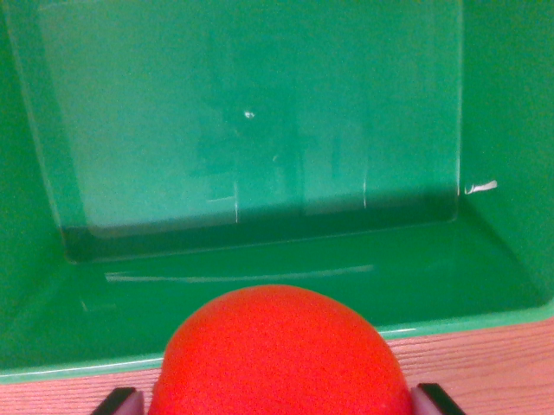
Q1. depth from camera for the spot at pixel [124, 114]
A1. 41.9 centimetres

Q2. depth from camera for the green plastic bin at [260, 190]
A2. 44.6 centimetres

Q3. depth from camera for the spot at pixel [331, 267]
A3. 42.5 centimetres

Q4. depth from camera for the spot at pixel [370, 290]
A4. 39.5 centimetres

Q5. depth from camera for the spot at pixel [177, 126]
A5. 42.5 centimetres

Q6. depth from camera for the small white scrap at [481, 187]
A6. 42.7 centimetres

